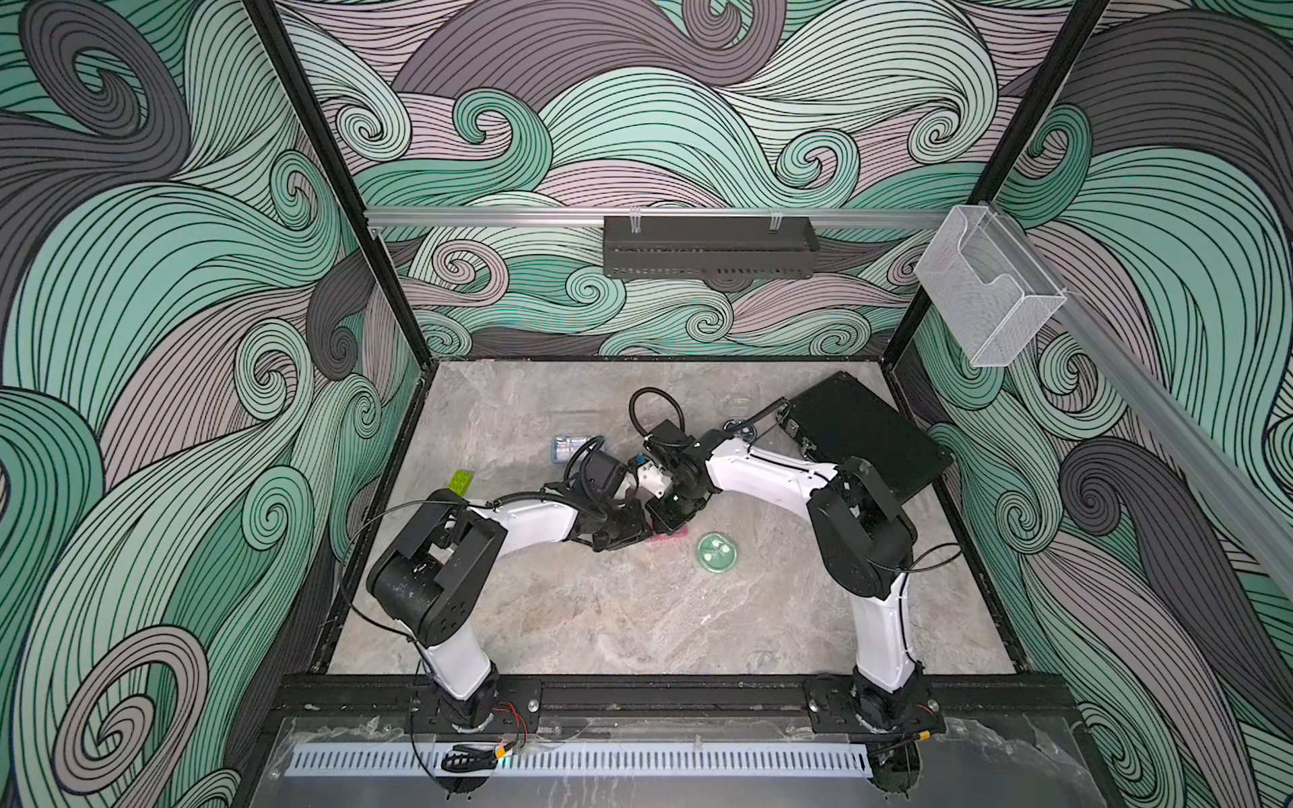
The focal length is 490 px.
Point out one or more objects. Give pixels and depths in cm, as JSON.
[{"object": "green round pillbox", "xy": [717, 553], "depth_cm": 89.9}, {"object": "black base rail", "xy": [292, 697], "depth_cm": 76.7}, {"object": "white slotted cable duct", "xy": [804, 759], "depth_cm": 71.0}]
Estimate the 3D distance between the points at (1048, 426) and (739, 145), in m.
0.712
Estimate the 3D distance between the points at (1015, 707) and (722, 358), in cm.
84.9
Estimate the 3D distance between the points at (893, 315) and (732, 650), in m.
0.852
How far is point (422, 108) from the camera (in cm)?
83.2
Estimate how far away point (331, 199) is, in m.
0.909
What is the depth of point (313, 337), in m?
0.860
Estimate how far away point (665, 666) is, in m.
0.788
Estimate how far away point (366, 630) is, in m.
0.828
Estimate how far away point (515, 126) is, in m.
0.860
